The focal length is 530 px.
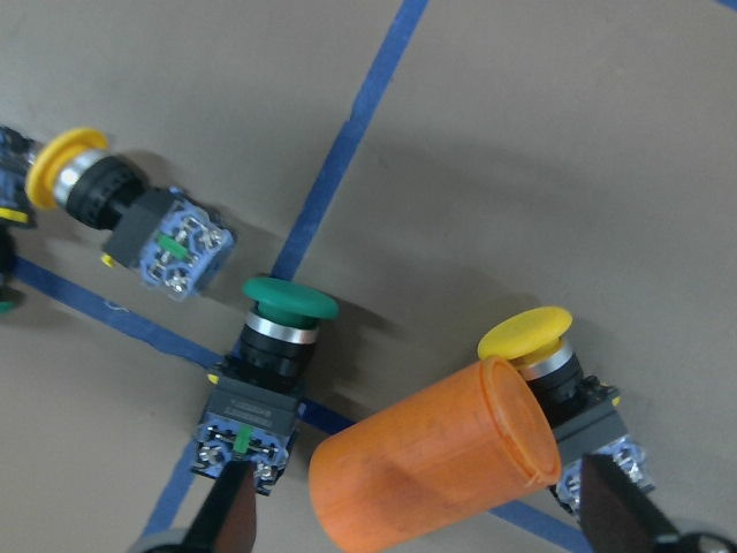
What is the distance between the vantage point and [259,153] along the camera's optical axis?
23.3 cm

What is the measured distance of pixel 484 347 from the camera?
0.212m

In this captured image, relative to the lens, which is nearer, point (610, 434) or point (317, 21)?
point (610, 434)

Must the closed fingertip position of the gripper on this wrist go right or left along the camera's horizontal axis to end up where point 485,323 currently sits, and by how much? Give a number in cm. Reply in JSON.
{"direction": "right", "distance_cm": 3.7}

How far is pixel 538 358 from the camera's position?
0.653 ft

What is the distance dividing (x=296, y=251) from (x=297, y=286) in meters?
0.018

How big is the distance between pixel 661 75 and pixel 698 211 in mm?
61

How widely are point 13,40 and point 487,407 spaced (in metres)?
0.252

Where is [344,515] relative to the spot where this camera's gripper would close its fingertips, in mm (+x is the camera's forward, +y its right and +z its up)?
(17, -21, -21)

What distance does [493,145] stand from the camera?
23.1 cm

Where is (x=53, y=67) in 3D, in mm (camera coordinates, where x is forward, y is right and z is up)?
(234, -140, 93)

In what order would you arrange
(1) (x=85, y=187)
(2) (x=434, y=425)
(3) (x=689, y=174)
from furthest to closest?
(3) (x=689, y=174), (1) (x=85, y=187), (2) (x=434, y=425)

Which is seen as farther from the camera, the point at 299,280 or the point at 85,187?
the point at 299,280

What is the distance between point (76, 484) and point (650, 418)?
0.251 m

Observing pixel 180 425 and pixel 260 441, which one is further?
pixel 180 425

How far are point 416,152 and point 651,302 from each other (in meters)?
0.120

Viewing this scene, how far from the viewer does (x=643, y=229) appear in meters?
0.231

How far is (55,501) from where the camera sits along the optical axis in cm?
23.3

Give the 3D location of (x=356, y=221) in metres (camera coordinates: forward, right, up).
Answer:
(0.232, -0.007, 0.025)

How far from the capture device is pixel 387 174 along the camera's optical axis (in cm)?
23.2

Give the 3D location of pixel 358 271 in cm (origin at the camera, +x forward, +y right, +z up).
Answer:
(23.2, -0.6, 0.3)

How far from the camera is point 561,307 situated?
23.1 cm

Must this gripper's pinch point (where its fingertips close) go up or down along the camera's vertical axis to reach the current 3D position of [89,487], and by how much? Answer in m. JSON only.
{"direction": "down", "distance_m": 0.034}

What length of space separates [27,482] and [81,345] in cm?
6.5

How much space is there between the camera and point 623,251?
9.08 inches

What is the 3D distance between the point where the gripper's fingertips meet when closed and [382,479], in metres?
0.017

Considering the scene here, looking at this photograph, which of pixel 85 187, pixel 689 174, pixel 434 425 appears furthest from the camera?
pixel 689 174
